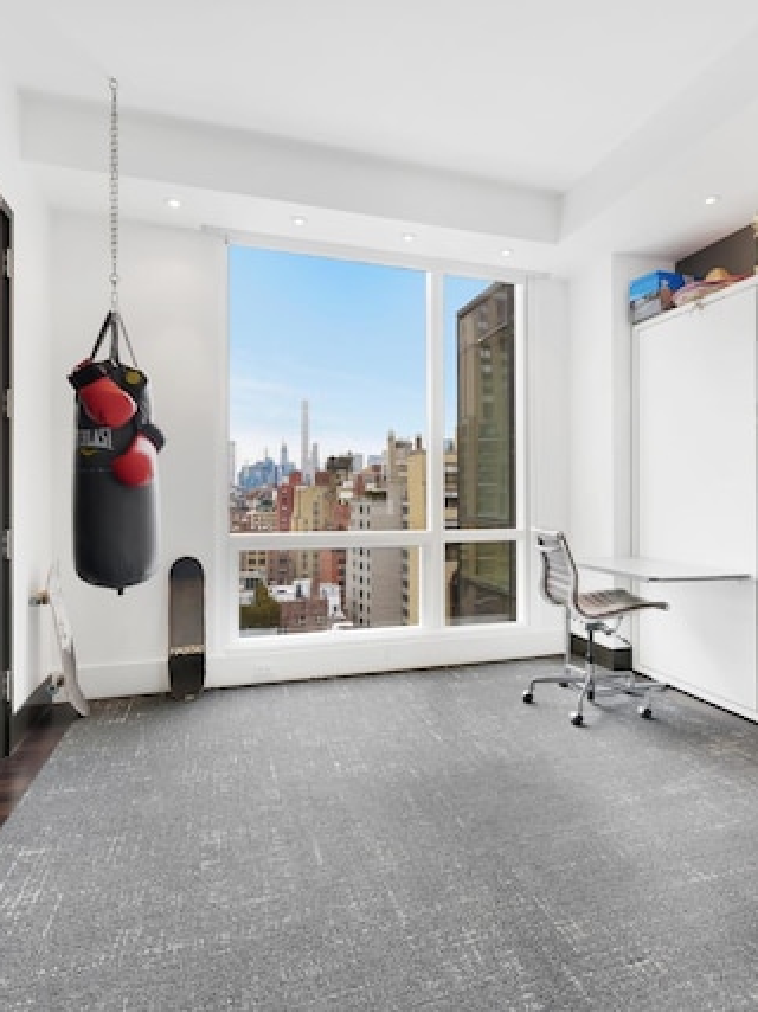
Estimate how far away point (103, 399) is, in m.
2.654
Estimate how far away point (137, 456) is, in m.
2.727
